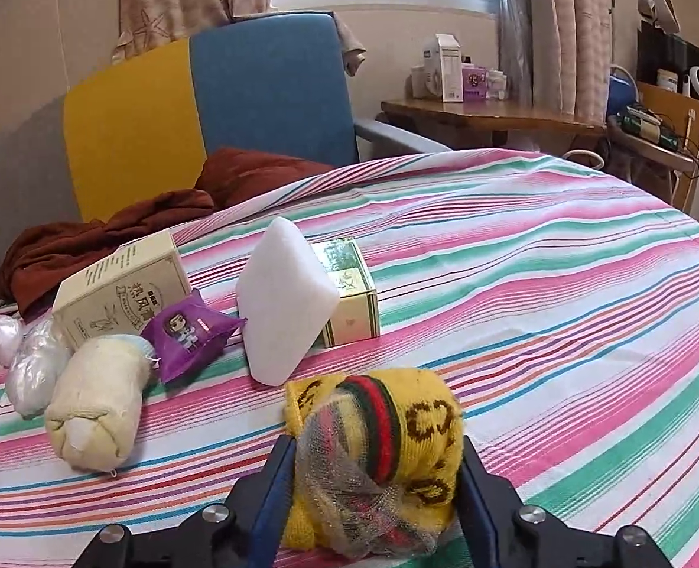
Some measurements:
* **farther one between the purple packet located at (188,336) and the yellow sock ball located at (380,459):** The purple packet.
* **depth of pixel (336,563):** 4 inches.
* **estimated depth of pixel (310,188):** 15 inches.
